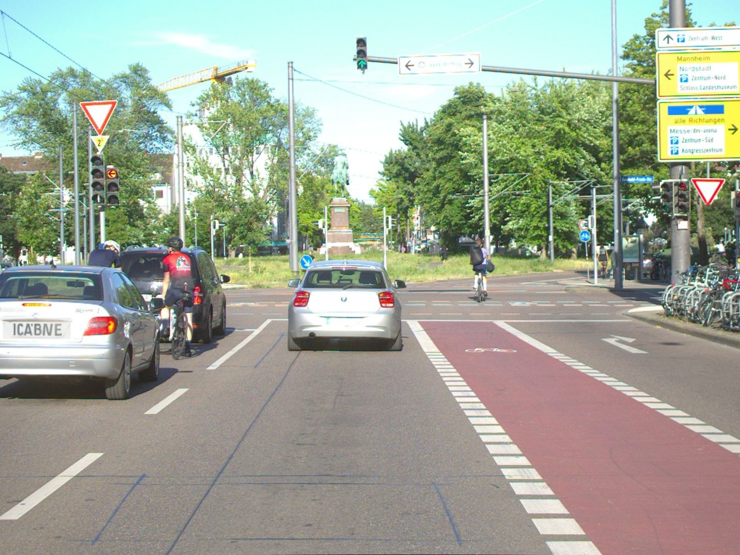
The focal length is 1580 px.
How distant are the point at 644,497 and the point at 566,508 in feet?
2.16

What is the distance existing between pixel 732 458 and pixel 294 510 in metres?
4.13

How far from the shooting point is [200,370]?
20.9m

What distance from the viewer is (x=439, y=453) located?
12.3 m

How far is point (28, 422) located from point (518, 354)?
11.3m

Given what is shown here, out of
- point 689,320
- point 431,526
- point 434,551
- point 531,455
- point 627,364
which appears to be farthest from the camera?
point 689,320

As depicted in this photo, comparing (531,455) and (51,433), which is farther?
(51,433)

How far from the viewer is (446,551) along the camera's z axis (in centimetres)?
836

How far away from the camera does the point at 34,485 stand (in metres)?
10.6

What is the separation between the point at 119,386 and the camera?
16.3m

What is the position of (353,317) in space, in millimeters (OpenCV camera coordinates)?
(-249, 593, 23410)

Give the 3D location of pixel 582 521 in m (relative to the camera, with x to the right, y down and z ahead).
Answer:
(1.23, 1.41, 9.18)

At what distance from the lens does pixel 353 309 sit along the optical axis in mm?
23510

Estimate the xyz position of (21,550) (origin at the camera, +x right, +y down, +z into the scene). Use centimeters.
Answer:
(-181, 140, 824)

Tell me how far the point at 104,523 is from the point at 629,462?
14.4ft

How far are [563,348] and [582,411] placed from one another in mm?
10427

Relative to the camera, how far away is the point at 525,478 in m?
10.9

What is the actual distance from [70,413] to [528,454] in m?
5.20

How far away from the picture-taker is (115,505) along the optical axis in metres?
9.77

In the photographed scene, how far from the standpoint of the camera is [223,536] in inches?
339

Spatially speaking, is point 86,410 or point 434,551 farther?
point 86,410

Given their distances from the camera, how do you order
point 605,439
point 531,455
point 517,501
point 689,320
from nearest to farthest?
1. point 517,501
2. point 531,455
3. point 605,439
4. point 689,320

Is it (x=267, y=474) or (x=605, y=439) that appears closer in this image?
(x=267, y=474)
